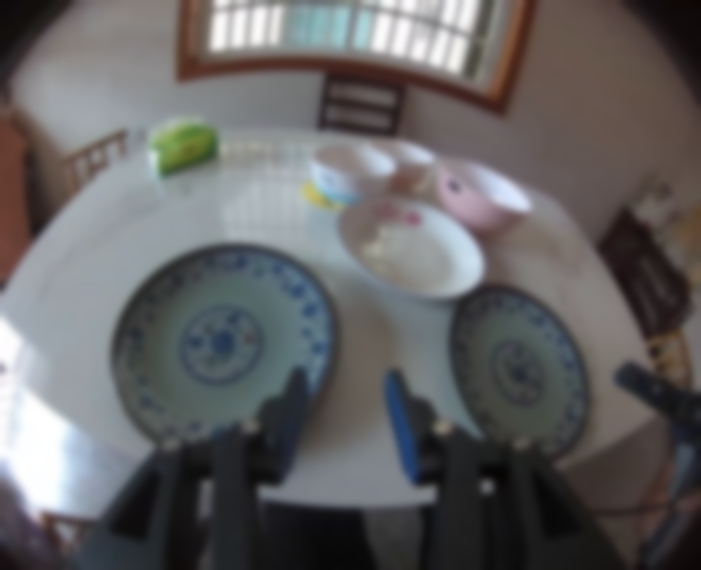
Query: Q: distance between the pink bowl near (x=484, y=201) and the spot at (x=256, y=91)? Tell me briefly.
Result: Roughly 110.1cm in a straight line.
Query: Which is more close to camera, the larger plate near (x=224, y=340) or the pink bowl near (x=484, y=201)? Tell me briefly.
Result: The larger plate is nearer.
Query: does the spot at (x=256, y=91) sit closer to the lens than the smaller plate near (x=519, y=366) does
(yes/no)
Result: No
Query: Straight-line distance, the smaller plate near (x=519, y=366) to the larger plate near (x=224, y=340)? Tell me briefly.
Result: Close to 27.5cm.
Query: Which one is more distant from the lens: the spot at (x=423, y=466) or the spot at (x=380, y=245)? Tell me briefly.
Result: I think the spot at (x=380, y=245).
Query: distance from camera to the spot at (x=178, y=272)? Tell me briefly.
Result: Roughly 21.8cm.
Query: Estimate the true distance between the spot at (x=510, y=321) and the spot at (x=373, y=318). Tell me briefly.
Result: 15.7cm or so.
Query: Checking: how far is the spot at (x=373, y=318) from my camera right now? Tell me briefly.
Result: Approximately 23.9cm.
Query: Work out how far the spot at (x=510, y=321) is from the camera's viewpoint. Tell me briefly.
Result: 25.6cm from the camera.
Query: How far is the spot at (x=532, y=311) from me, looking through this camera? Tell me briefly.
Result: Around 26.1cm.
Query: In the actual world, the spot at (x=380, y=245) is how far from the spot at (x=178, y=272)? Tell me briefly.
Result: My estimate is 21.8cm.
